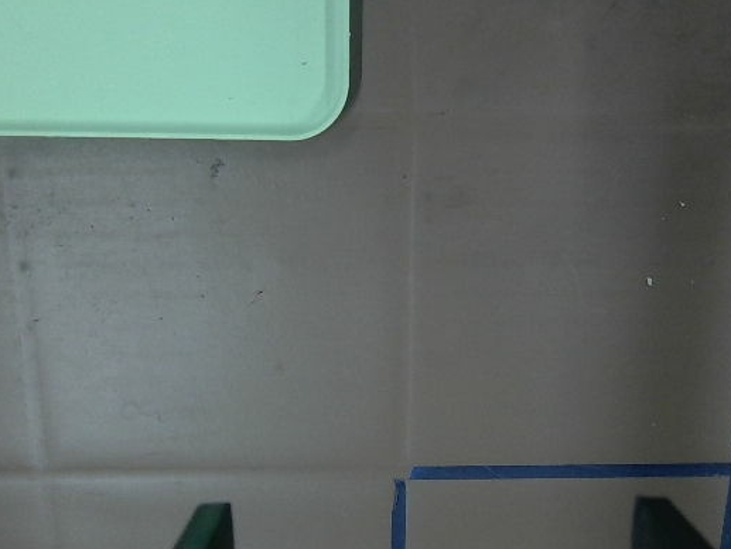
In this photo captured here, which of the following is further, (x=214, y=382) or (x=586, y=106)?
(x=214, y=382)

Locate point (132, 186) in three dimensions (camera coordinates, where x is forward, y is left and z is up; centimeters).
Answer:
(40.8, 14.4, 5.5)

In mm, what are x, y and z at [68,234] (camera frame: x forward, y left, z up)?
(415, 186, 25)

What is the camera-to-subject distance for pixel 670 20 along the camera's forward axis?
0.385 metres

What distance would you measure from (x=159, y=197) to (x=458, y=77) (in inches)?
7.80

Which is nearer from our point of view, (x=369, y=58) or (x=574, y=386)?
(x=369, y=58)

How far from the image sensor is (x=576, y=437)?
17.54 inches

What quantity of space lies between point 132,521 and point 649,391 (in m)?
0.369

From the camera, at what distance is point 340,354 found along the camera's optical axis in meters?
0.432

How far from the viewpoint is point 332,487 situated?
0.453m

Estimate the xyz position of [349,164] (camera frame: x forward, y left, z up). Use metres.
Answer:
(0.404, 0.010, 0.068)

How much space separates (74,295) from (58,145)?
94 millimetres

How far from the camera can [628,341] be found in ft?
1.411

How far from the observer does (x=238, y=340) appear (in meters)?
0.430

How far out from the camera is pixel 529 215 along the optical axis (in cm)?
41.1

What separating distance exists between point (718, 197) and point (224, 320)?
0.327m

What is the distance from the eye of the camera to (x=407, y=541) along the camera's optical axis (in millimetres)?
463

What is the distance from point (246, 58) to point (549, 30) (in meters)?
0.181

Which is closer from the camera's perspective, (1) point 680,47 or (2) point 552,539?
(1) point 680,47

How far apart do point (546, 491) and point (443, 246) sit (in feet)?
0.625

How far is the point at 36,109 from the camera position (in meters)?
0.396
